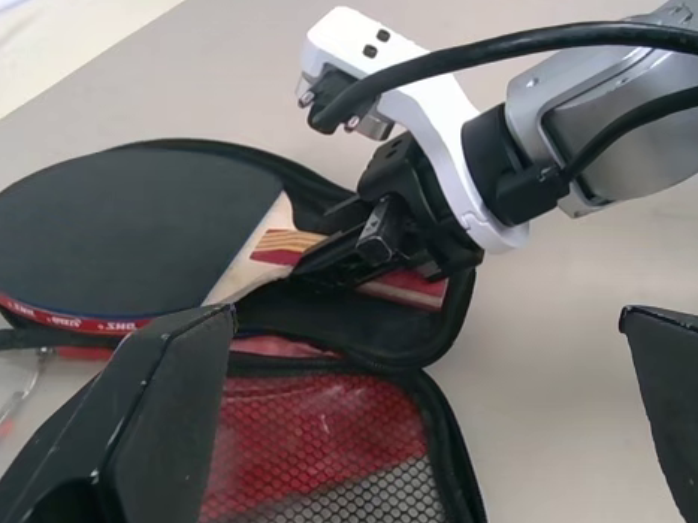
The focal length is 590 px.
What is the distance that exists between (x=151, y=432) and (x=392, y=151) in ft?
0.607

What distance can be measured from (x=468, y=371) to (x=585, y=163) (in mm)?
110

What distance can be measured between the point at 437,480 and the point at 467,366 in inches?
2.37

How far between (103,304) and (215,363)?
0.208 metres

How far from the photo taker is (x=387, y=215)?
0.757 feet

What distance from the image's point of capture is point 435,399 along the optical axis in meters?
0.234

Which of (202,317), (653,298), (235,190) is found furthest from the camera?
(235,190)

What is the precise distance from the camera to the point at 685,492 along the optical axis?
0.262 ft

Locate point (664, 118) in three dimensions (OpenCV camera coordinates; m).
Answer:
(0.099, -0.045, 0.179)

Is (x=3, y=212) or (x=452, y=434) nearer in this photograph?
(x=452, y=434)

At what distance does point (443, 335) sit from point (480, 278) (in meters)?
0.054

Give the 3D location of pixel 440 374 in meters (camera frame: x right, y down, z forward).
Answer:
(0.041, 0.051, 0.260)

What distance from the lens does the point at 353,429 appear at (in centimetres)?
23.5

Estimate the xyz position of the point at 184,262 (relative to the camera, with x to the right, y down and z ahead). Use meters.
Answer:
(-0.084, 0.001, 0.307)

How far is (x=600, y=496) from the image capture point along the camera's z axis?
211mm

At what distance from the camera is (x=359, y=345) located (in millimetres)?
251

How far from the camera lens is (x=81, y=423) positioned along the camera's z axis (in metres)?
0.065

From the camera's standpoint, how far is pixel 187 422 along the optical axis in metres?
0.080

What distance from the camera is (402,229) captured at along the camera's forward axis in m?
0.233

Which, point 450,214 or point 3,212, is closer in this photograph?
point 450,214

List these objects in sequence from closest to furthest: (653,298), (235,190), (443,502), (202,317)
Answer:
(202,317) → (443,502) → (653,298) → (235,190)

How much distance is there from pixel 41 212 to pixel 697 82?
0.331m

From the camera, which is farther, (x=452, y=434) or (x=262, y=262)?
(x=262, y=262)
